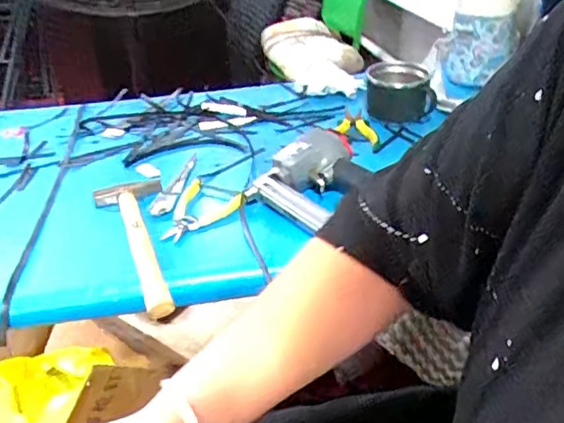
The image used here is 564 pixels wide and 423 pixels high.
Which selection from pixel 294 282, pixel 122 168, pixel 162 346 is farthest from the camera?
pixel 162 346

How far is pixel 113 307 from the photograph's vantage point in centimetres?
59.7

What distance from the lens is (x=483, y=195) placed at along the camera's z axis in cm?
30.0

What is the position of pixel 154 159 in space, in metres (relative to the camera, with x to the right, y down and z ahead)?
(-0.209, -0.085, 0.860)

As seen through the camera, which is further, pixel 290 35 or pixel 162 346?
pixel 290 35

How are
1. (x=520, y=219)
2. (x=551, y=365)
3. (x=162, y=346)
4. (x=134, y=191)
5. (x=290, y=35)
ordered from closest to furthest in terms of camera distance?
(x=551, y=365)
(x=520, y=219)
(x=134, y=191)
(x=162, y=346)
(x=290, y=35)

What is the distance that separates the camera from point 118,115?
100.7cm

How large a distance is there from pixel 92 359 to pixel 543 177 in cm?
72.1

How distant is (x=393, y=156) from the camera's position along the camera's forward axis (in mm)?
858

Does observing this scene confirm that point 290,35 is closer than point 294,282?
No

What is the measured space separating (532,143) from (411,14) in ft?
5.24

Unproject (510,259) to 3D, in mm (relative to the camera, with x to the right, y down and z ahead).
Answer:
(119, 25, 274)

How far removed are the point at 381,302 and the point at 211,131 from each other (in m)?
0.63

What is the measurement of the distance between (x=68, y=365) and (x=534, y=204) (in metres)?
0.77

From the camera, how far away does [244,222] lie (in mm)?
691

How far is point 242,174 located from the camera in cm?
80.7

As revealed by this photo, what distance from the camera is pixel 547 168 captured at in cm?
25.9

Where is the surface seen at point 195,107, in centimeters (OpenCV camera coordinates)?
(-16.5, -20.0, 100.9)

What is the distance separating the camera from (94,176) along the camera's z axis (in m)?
0.82

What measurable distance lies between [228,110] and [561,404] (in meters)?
0.85

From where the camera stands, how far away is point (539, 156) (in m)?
0.26

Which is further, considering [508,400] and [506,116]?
[506,116]

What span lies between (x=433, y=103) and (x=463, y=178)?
24.94 inches
